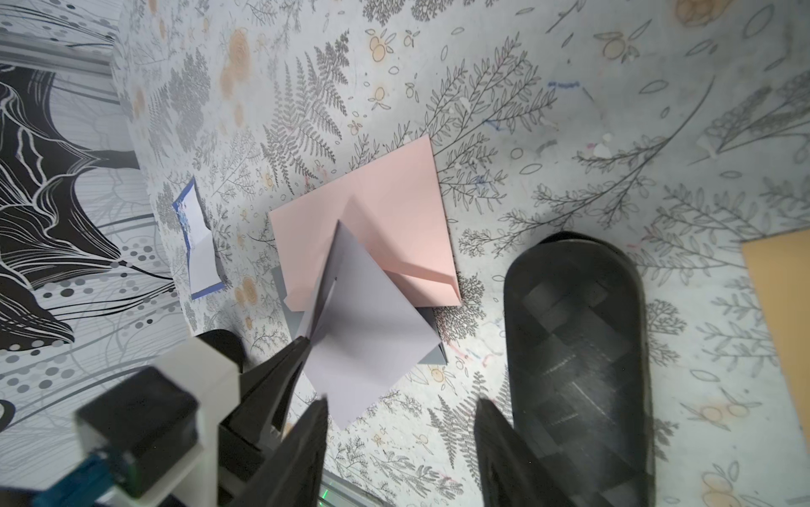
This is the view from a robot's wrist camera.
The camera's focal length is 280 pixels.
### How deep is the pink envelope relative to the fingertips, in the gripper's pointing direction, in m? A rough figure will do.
0.15

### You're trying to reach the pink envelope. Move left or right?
left

